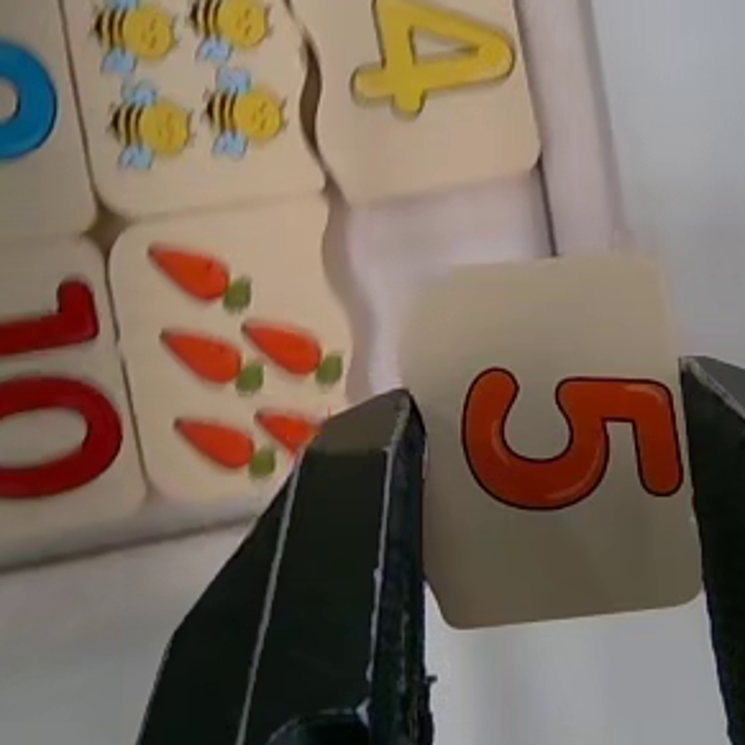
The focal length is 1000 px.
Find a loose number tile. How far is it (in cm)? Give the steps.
Location: (564, 439)
Edge pixels: (531, 263), (569, 619)
Span in the image = sqrt((569 - 531)**2 + (619 - 263)**2) = 358 px
Physical span ~ 3.5 cm
Depth = focal length * physical span / span in the image = 1000 * 3.5 / 358 = 9.8 cm
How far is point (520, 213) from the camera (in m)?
0.131
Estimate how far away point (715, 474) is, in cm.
9.0
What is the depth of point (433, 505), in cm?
9.6
